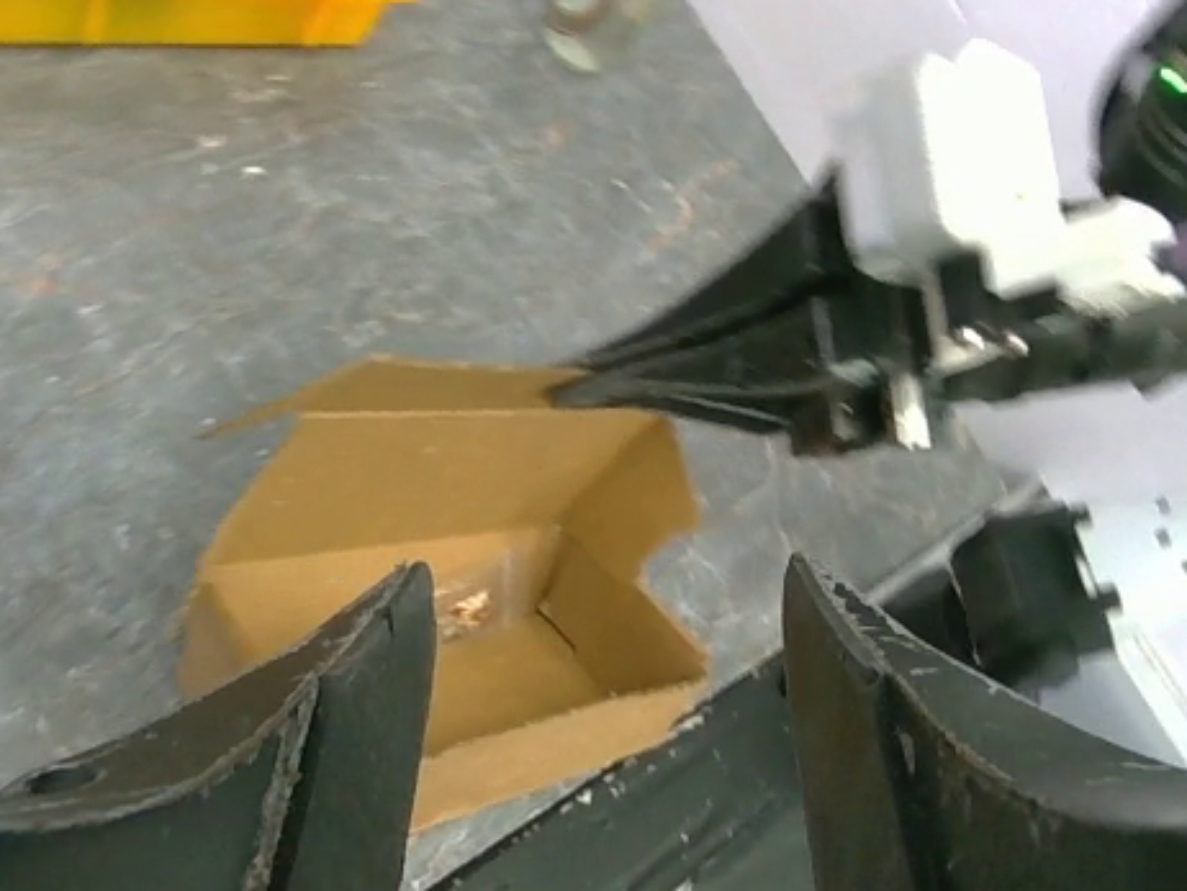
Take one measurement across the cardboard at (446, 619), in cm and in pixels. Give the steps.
Physical size ~ 15.5 cm
Opposite edges: (433, 824), (462, 368)
Size in the image = sqrt((462 - 433)**2 + (824 - 368)**2) = 457 px
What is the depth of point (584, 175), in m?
0.680
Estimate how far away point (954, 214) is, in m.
0.191
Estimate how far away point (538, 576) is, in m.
0.470
